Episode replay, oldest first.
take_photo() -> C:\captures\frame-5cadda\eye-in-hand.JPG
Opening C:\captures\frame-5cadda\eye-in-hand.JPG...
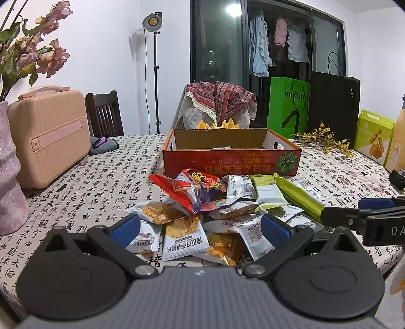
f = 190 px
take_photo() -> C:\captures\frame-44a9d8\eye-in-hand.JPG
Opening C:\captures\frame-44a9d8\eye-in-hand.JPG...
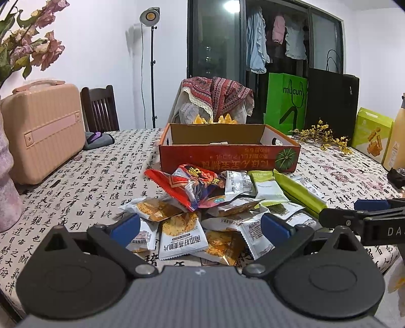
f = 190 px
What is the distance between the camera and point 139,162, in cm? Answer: 48.3
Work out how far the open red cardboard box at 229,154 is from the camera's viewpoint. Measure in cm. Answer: 39.8
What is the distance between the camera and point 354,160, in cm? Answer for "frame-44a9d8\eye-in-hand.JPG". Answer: 52.0
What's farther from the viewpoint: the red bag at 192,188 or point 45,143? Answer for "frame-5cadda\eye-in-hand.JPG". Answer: point 45,143
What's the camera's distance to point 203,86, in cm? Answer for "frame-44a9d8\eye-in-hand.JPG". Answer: 130.3
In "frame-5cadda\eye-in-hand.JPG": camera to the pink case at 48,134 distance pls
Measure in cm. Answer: 36.3
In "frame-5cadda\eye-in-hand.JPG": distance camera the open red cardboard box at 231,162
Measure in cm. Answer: 41.3
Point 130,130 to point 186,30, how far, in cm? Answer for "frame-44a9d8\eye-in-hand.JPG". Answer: 162.7
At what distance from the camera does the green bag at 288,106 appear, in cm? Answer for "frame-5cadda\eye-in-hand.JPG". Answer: 71.0
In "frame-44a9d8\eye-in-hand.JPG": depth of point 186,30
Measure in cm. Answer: 167.6
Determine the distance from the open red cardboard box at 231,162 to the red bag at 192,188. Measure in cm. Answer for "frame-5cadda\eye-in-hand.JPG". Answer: 16.6
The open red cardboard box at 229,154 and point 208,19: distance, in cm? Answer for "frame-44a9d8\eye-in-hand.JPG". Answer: 216.5
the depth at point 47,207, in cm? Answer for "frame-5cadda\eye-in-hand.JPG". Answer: 30.3
